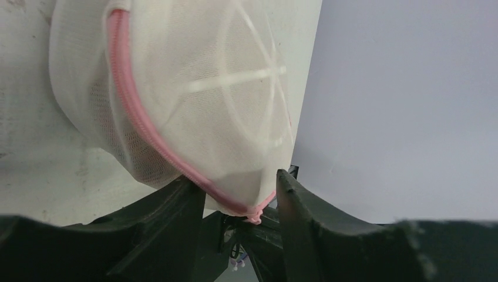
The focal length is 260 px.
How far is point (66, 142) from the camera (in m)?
0.179
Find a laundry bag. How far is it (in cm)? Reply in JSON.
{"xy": [168, 70], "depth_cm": 10.8}
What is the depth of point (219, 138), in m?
0.126
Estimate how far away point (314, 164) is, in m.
0.733
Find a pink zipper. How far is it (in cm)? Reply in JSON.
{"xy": [118, 20], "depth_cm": 9.0}
